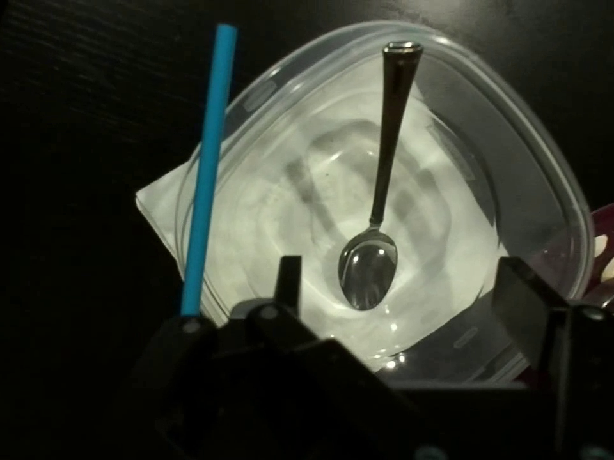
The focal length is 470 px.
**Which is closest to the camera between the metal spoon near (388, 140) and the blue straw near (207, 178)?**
The blue straw, it seems.

